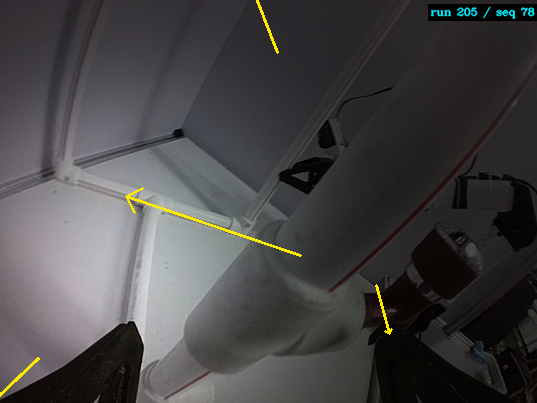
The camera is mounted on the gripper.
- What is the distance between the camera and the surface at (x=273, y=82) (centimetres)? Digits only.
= 70.6
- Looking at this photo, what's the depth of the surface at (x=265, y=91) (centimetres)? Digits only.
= 72.2
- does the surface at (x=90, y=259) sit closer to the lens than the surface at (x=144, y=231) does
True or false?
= True.
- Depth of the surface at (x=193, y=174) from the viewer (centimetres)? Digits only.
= 69.3
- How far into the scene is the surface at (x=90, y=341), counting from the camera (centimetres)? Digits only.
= 28.6
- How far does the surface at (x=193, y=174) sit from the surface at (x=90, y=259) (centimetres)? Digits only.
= 36.5
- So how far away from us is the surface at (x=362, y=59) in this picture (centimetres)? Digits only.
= 41.6
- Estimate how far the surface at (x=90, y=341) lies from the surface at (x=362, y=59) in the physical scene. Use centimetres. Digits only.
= 57.6
